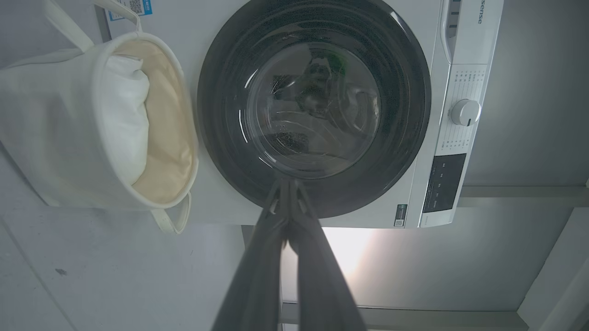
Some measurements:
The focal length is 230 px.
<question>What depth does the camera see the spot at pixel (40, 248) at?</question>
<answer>The photo places the spot at pixel (40, 248) at a depth of 40.4 cm.</answer>
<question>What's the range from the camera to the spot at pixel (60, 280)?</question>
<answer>The z-distance from the camera to the spot at pixel (60, 280) is 43.9 cm.</answer>
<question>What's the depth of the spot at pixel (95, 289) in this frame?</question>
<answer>The estimated depth of the spot at pixel (95, 289) from the camera is 51.8 cm.</answer>
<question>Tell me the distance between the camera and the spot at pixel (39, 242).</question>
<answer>From the lens, the spot at pixel (39, 242) is about 40.3 cm away.</answer>
